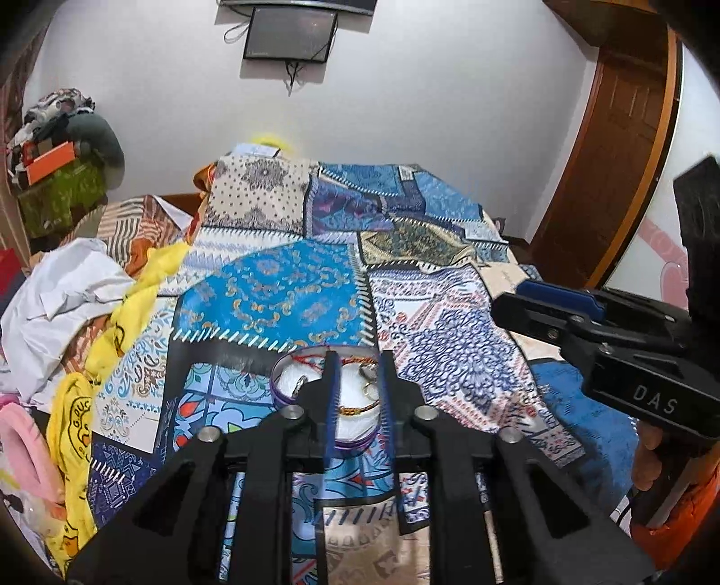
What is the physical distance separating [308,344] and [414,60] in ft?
5.01

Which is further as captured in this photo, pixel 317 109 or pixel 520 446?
pixel 317 109

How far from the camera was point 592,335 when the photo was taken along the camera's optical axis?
0.08m

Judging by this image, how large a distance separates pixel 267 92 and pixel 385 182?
0.87m

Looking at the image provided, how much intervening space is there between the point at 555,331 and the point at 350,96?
1.47 metres

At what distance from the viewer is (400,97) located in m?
1.21

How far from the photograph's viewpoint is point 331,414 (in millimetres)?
83

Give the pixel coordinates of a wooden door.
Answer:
(617, 149)

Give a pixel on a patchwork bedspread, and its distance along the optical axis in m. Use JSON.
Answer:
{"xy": [288, 293], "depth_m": 0.323}

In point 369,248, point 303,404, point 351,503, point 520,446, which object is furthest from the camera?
point 369,248

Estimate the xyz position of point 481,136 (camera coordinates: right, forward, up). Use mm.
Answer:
(764, 1439, 975)

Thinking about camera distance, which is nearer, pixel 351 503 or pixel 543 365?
pixel 351 503

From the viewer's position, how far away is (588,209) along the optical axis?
1.38 metres

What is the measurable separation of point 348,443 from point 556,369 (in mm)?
251

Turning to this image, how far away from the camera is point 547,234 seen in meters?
1.83

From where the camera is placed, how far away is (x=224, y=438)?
6.5 centimetres

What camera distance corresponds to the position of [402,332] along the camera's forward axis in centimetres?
32.1

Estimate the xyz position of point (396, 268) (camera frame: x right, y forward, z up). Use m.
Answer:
(0.051, 0.398, 0.032)

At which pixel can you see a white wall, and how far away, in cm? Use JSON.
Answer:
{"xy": [428, 104], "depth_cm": 125.7}

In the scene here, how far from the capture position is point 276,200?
0.54 meters
